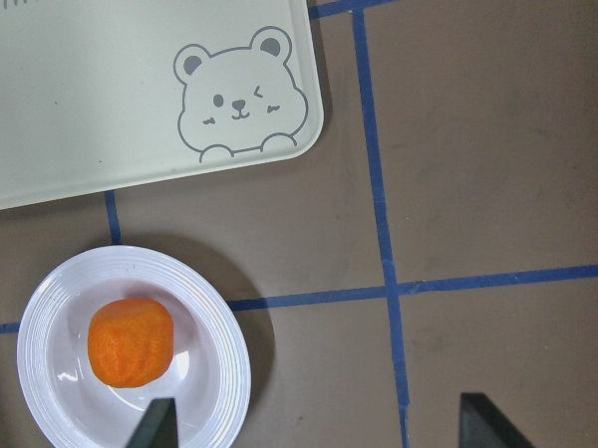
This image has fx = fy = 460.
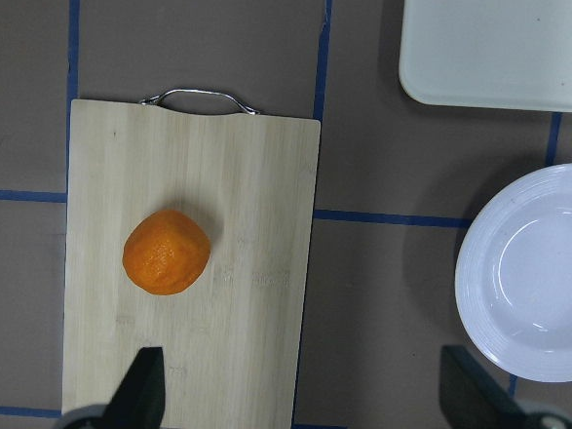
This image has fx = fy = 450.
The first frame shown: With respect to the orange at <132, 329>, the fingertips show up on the right side of the frame.
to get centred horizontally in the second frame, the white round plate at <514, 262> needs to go left.
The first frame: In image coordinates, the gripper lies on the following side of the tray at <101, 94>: right.
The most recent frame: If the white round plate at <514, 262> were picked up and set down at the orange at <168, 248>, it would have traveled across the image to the left.
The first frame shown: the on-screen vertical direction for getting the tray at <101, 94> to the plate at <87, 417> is down
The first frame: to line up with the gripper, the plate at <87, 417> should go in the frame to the right.
